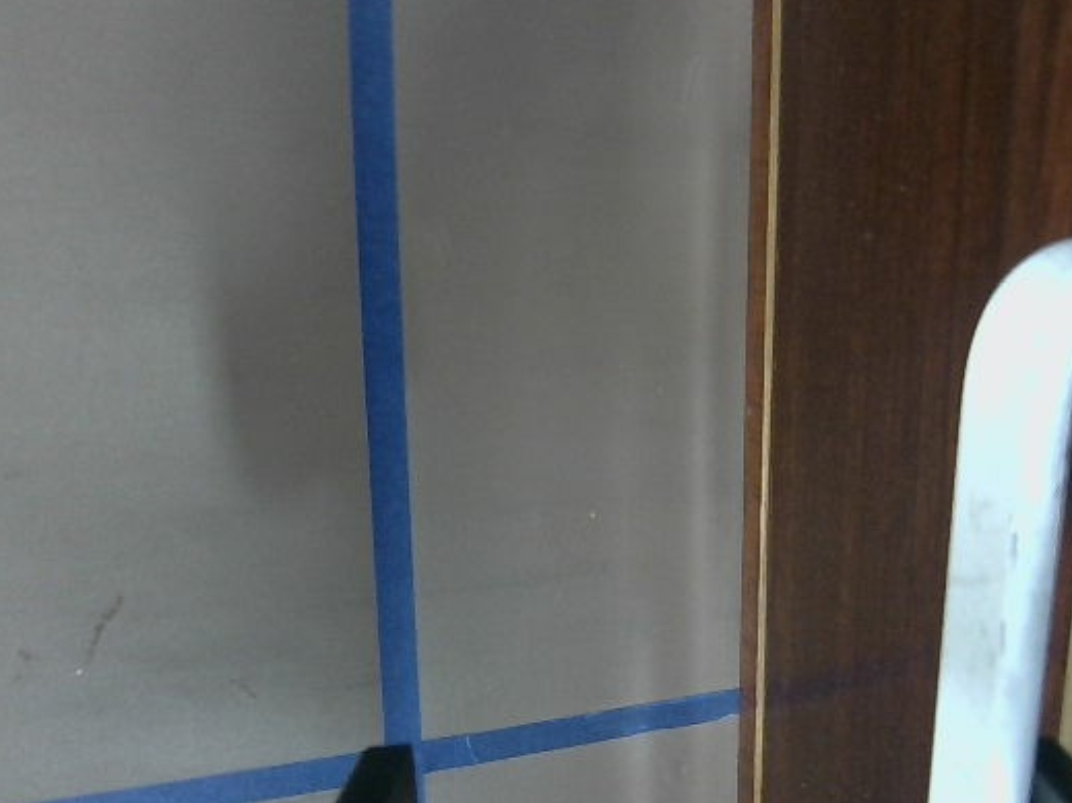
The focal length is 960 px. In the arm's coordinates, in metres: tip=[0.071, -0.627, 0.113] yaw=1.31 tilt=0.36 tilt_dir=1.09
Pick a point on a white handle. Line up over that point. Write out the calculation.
White handle: at (994, 537)
Going straight down, the gripper lands at: (525, 548)
Error right in the image ~ 0.029 m
Error up in the image ~ 0.045 m
Image right, in the arm's axes = (cos(yaw), sin(yaw)) = (cos(1.31), sin(1.31)) = (0.258, 0.966)
Image up, in the arm's axes = (-sin(yaw), cos(yaw)) = (-0.966, 0.258)
Move = error right * image right + error up * image up = 0.029 * (0.258, 0.966) + 0.045 * (-0.966, 0.258) = (-0.036, 0.040) m
Target = tip + move = (0.071, -0.627) + (-0.036, 0.040) = (0.035, -0.587) m
Length of the move = sqrt((-0.036)**2 + 0.040**2) = 0.054 m
Lined up to begin with (within 0.02 m)? 0.054 >= 0.02, so no
